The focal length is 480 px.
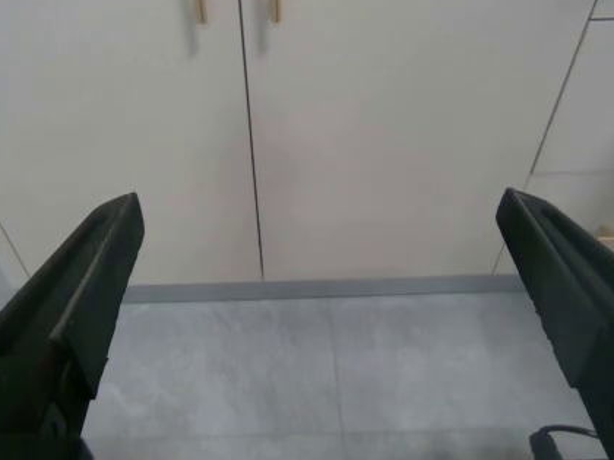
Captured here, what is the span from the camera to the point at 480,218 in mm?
779

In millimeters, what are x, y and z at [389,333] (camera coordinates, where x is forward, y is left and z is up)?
(901, -155, -196)

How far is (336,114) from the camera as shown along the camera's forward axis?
63.1 centimetres

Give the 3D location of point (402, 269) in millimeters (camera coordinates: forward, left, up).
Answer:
(856, -171, -71)

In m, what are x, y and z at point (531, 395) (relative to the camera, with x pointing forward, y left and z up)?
(0.821, -0.385, -0.284)

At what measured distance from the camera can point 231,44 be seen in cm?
55.6

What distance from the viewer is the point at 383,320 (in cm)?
92.1

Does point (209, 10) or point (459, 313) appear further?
point (459, 313)

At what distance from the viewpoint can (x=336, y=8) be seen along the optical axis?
0.538 meters

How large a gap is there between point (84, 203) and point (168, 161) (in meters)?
0.152

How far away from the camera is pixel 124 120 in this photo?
607 mm

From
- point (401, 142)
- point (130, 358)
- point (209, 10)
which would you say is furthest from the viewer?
point (130, 358)

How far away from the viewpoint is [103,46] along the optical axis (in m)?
0.540

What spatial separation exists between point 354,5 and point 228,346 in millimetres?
612

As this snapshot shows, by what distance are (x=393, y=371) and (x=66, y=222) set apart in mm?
601

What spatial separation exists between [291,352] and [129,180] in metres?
0.423

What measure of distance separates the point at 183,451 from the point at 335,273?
0.384 meters

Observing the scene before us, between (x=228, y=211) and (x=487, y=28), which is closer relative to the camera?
(x=487, y=28)

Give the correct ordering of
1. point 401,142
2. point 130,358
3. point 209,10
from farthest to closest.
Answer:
1. point 130,358
2. point 401,142
3. point 209,10

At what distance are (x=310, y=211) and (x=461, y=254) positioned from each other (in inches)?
11.40

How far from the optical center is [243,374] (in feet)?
2.744

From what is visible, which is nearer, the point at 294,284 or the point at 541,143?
the point at 541,143

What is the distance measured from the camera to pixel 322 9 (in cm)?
53.8
